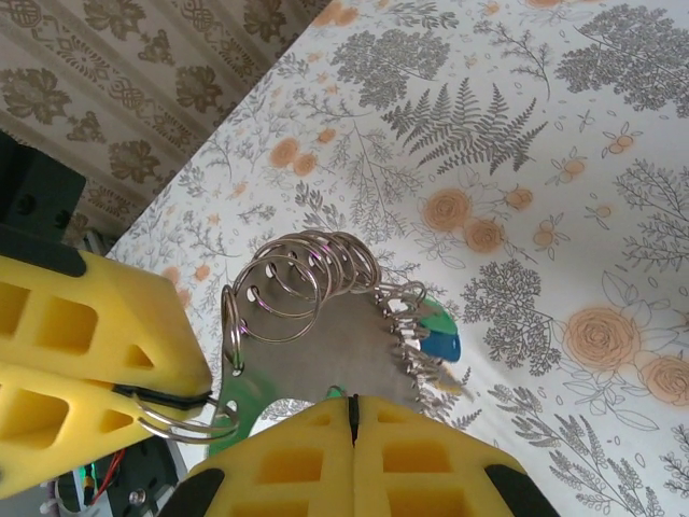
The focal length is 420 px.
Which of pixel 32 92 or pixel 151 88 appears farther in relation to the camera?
pixel 151 88

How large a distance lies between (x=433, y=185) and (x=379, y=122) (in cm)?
10.6

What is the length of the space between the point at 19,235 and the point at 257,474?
6.9 cm

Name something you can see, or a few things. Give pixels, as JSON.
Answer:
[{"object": "keyring", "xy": [172, 422]}, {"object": "flat grey metal plate", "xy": [323, 339]}]

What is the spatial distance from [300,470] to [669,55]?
0.393 metres

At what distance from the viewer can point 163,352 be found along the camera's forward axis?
9.0 centimetres

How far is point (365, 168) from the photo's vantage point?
0.411 metres

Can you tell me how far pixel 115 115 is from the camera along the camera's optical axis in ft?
1.835

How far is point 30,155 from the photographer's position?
0.126 m

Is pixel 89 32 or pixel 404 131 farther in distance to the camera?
pixel 89 32

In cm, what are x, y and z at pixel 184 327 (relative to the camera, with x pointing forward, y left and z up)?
(10.6, 4.1, -1.8)

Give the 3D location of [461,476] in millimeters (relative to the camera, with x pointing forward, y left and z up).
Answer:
(60, -16, -32)

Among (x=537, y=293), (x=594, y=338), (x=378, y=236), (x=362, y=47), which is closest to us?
(x=594, y=338)

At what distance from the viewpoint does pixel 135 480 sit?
15.12 inches

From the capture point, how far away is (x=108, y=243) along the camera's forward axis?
619 mm

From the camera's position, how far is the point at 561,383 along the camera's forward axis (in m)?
0.262

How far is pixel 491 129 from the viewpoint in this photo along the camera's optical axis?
36.0 cm

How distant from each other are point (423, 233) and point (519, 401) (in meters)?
0.148
